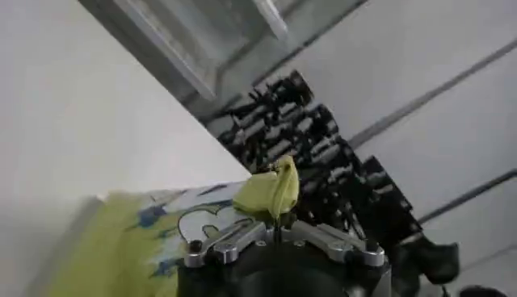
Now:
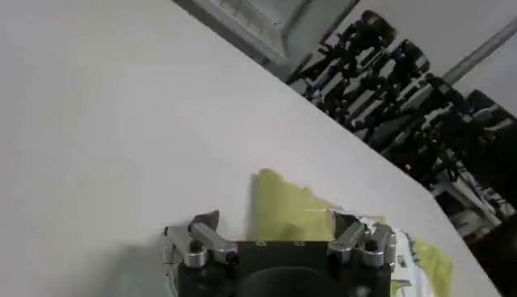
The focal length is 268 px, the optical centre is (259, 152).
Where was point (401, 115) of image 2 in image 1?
[312, 166]
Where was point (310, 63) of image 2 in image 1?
[239, 103]
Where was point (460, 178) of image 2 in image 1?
[352, 230]
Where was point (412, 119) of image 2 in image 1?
[320, 172]
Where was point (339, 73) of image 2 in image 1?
[262, 120]
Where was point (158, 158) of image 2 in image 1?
[10, 185]
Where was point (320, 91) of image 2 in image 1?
[243, 131]
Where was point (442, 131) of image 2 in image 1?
[343, 187]
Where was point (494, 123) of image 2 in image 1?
[380, 187]
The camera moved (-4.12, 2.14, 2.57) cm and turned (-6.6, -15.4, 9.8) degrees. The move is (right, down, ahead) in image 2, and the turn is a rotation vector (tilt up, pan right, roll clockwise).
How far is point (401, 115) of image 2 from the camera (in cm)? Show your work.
Match in image 1: (312, 166)
Lens distortion: small
With the camera's turn undone = (312, 166) rotated by (6.6, 15.4, -9.8) degrees = (392, 118)
Disparity in x = 392 - 401 = -9 px, too small to triangulate
Depth: about 141.2 cm
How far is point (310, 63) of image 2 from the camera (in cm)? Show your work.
Match in image 1: (239, 103)
Lens distortion: small
With the camera's turn undone = (239, 103) rotated by (6.6, 15.4, -9.8) degrees = (301, 67)
Disparity in x = 301 - 310 = -9 px, too small to triangulate
Depth: about 133.3 cm
